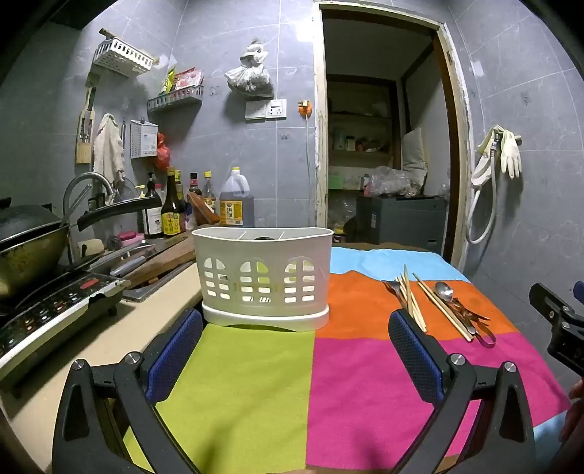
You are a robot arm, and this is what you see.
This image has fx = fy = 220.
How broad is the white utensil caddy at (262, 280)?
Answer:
about 17.3 cm
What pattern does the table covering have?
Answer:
It has large blocks of solid colour, including lime green, magenta, orange and light blue.
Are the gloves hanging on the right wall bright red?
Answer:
No, the gloves hanging on the right wall are a pale cream colour.
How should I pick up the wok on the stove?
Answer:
Hold it by its long dark handle and keep it level, checking first that it isn't hot.
